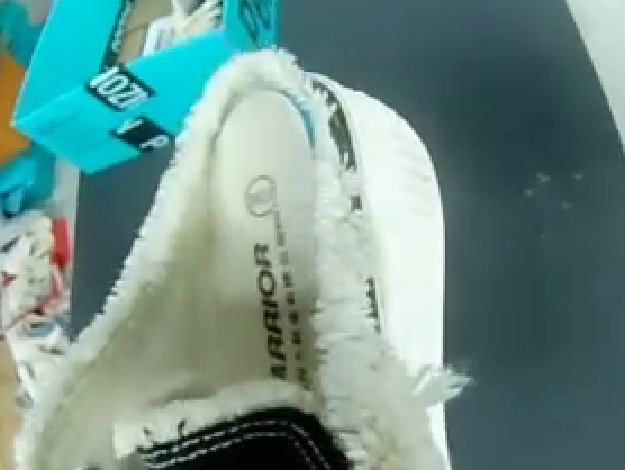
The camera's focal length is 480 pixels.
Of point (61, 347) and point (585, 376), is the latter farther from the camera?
No.
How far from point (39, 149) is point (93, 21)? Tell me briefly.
Roughly 47.3 inches.
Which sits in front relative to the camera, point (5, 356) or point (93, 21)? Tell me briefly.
Pretty sure it's point (93, 21).
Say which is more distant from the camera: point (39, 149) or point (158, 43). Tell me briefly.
My answer is point (39, 149).
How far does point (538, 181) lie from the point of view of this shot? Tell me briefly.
Roughly 17.6 inches.
